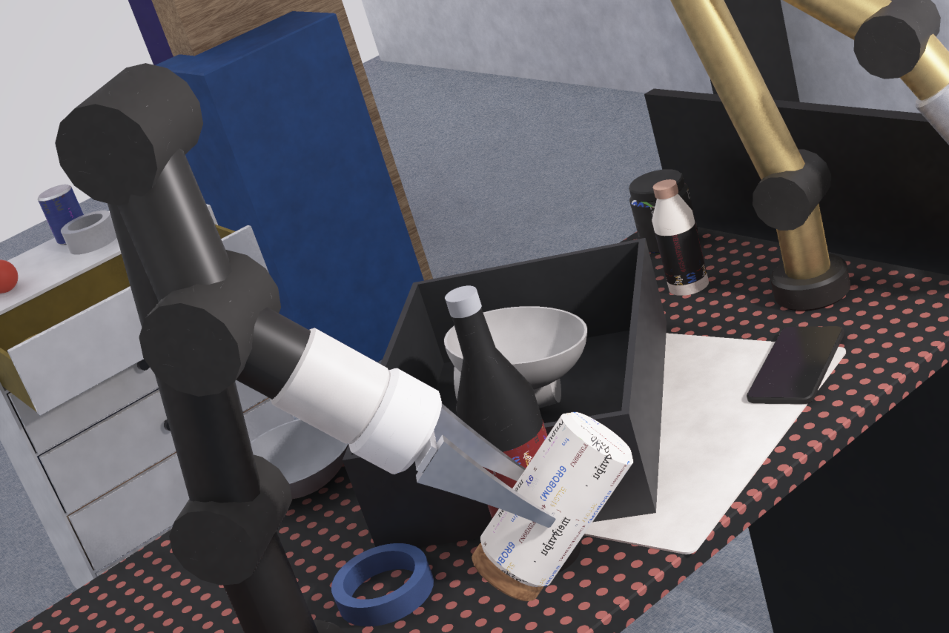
What is the distance between the surface at <112, 95> and the bottle located at <678, 241>, measured point to point in feet? Leave out the unit.
Answer: 3.0
From the phone located at <795, 365>, how far is the bowl located at <531, 341> in feet? Leave out the unit.
Answer: 1.0
Report the depth value at the phone located at <795, 365>. [feet] Leave out the unit.
Answer: 5.2
Is distance camera to the bowl located at <531, 341> smaller than 10 feet?
Answer: Yes
Distance from the surface at <296, 313> to the surface at <313, 5> in feet? Leave out the unit.
Answer: 2.7
Does the camera see the bottle located at <678, 241> at a greater distance than the surface at <180, 487>?
Answer: No
Is the surface at <313, 5> nearer the camera than the surface at <112, 95>, or is it the reverse?
Answer: surface at <112, 95>
What's the depth to the surface at <670, 153> in feet? Leave out the unit.
Answer: 6.7
